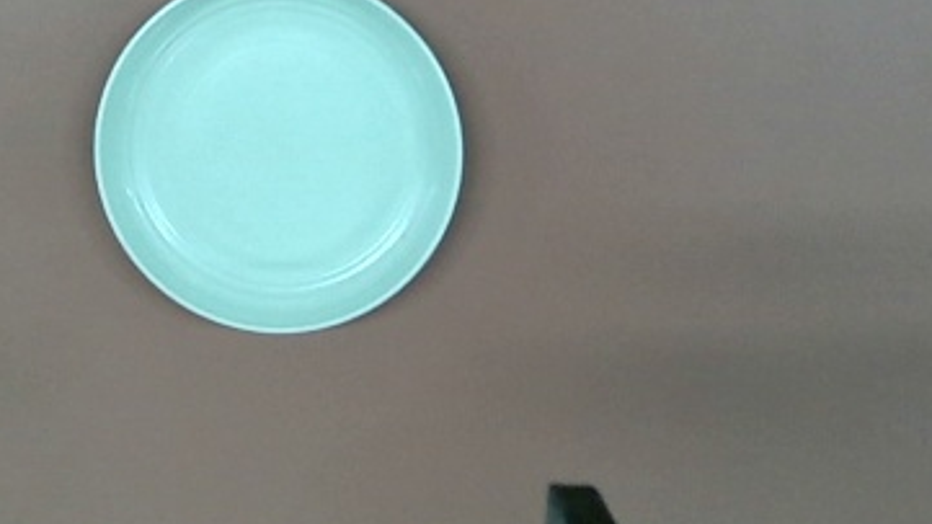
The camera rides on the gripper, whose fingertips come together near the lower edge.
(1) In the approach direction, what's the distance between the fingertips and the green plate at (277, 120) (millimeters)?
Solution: 395 millimeters.
